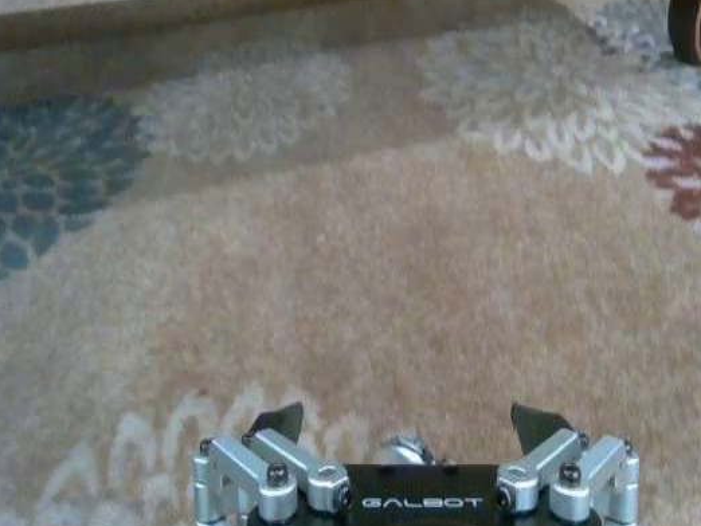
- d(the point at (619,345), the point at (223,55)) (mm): 708
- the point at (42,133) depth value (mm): 666
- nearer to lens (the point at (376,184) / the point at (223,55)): point at (376,184)
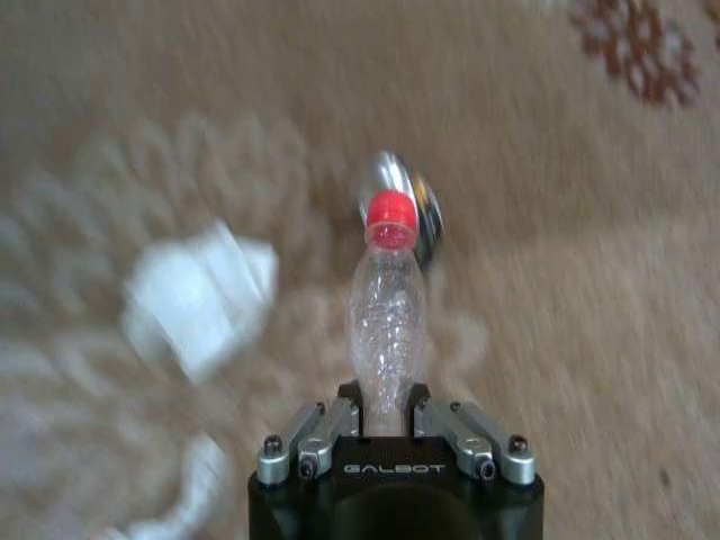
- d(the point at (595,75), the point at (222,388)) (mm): 531
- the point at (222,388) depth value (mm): 265
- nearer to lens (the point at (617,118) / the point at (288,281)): point at (288,281)
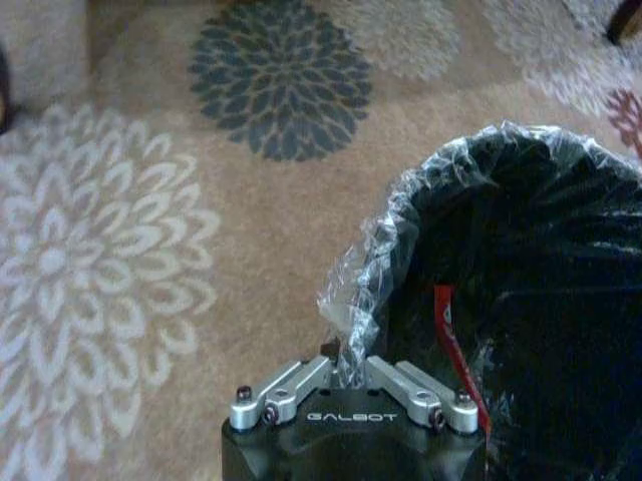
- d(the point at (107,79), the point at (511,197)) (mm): 652
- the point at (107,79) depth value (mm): 571
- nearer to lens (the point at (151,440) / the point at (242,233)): point at (151,440)
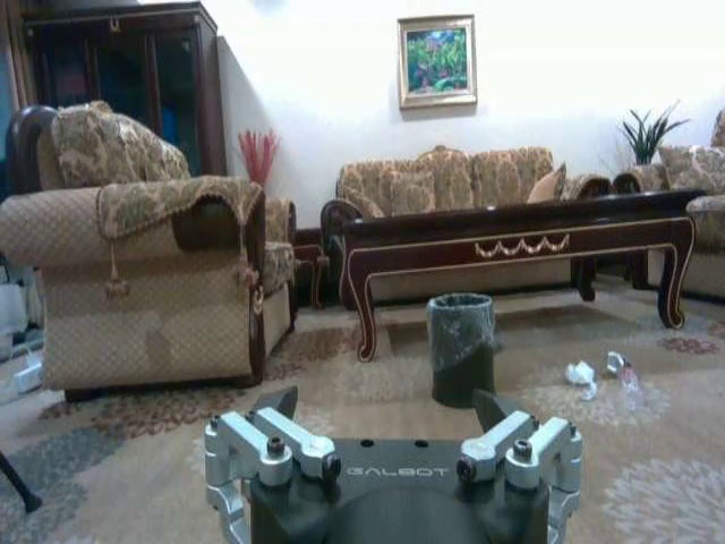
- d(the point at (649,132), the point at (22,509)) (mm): 4545
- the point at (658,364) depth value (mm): 1382
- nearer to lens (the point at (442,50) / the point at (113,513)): point at (113,513)
